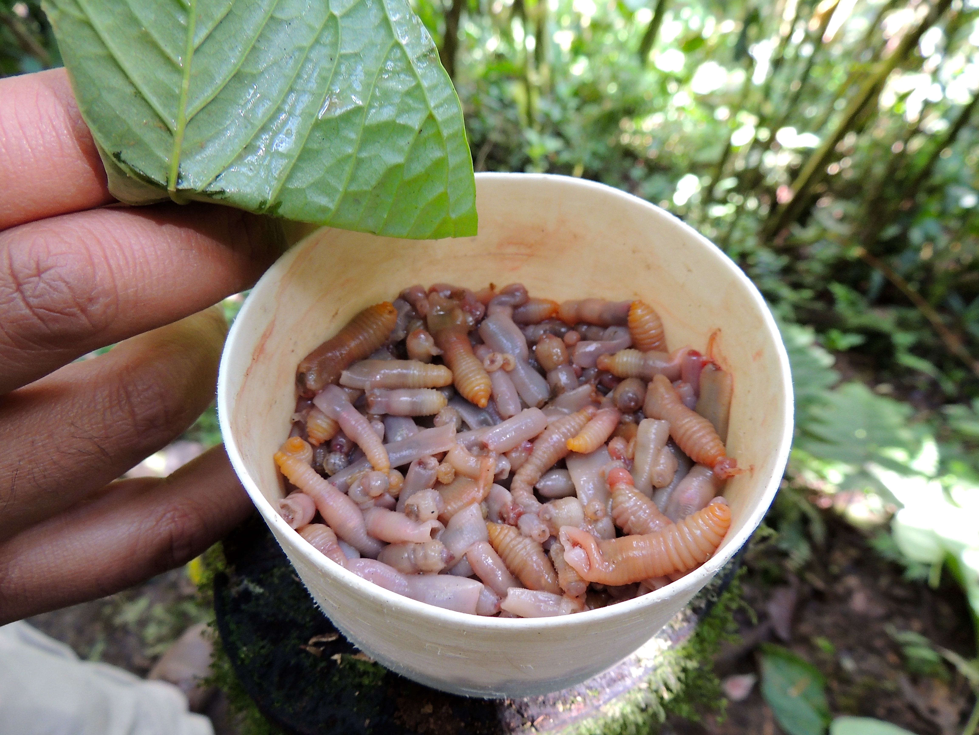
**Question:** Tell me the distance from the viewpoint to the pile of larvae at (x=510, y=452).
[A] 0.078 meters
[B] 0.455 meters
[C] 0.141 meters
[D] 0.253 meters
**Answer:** C

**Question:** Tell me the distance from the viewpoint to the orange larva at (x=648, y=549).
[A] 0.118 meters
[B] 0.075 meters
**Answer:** A

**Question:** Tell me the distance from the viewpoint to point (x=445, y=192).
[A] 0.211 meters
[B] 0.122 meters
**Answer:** B

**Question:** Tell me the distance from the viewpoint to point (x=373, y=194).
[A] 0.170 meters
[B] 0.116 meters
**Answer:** B

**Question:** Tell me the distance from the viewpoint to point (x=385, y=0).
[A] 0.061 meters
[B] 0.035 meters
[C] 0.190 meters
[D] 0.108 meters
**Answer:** D

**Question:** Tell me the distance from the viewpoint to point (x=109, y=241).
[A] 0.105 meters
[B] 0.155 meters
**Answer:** A

